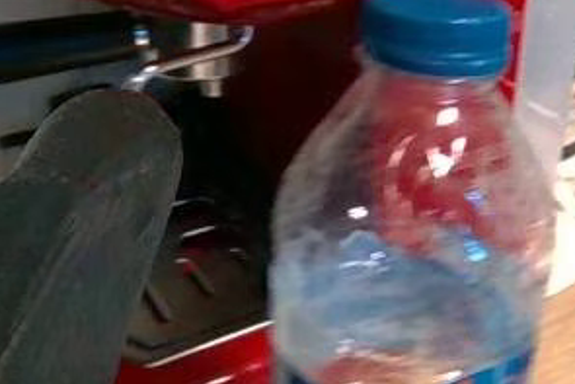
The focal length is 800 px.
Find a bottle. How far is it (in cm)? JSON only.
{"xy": [410, 268], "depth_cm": 15.9}
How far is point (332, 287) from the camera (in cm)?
16.5
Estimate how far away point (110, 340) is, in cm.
7.9
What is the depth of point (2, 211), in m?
0.07
